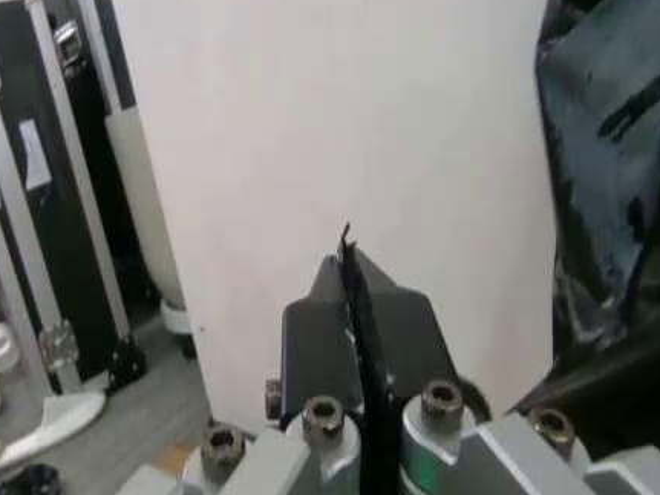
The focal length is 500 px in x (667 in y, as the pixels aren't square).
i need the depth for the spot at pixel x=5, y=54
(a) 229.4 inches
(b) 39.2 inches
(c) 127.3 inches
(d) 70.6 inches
b
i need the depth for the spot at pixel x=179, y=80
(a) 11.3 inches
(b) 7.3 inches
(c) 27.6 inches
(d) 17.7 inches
c
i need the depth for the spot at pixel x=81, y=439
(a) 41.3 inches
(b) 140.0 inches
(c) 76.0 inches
a
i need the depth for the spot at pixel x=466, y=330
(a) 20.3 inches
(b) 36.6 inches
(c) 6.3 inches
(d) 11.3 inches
a
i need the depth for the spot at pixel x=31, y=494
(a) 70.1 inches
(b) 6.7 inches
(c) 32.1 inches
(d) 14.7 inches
c
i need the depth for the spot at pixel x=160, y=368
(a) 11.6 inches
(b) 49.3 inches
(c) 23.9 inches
b
